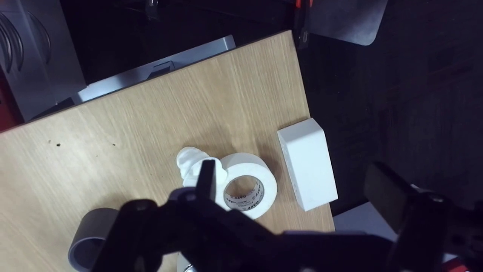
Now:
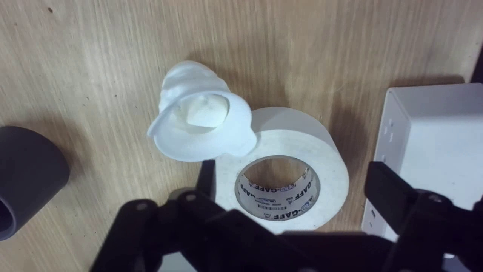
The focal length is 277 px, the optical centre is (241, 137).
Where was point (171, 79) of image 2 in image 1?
[181, 159]
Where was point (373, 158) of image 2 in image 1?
[286, 163]
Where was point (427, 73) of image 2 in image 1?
[290, 119]
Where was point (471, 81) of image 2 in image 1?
[310, 116]
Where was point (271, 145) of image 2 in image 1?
[234, 172]
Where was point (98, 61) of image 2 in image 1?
[139, 160]
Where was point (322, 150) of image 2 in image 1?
[256, 167]
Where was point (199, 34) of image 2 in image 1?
[186, 134]
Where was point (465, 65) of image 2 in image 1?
[304, 111]
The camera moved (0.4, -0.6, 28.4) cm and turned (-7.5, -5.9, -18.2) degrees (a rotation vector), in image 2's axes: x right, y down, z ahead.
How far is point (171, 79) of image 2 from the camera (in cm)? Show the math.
Match in image 1: (181, 159)
Lens distortion: small
With the camera's turn undone = (181, 159) rotated by (7.5, 5.9, 18.2) degrees = (212, 108)
Disparity in x = 212 − 171 = 41 px
Pixels from centre = 212 − 241 = -29 px
Depth = (focal length × move right − pixels from centre × move ahead) / disparity = (277 × 0.4 − (-29) × 28.4) / 41 = (110.8 − (-823.6)) / 41 = 934.4 / 41 = 22.8 cm
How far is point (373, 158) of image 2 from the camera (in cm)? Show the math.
Match in image 1: (286, 163)
Lens distortion: small
With the camera's turn undone = (286, 163) rotated by (7.5, 5.9, 18.2) degrees = (310, 145)
Disparity in x = 310 − 373 = -63 px
Pixels from centre = 310 − 241 = 69 px
Depth = (focal length × move right − pixels from centre × move ahead) / disparity = (277 × 0.4 − 69 × 28.4) / (-63) = (110.8 − 1959.6) / (-63) = -1848.8 / (-63) = 29.3 cm
